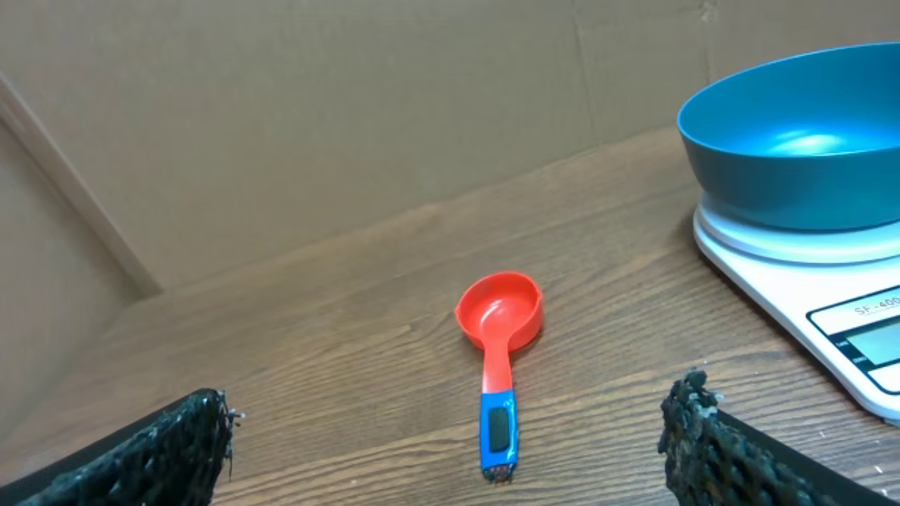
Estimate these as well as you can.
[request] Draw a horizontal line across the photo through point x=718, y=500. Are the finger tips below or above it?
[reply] above
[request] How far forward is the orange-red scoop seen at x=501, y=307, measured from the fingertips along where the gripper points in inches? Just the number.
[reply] 9.1
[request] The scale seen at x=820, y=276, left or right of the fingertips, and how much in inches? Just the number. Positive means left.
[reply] -8.6
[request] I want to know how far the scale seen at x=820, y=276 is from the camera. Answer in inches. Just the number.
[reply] 10.6
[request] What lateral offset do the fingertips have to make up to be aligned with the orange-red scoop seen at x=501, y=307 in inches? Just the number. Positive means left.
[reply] -1.5
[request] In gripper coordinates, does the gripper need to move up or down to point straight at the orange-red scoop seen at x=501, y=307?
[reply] down
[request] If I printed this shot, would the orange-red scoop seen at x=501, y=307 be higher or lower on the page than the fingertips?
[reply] higher
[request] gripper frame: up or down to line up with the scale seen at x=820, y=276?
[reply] down
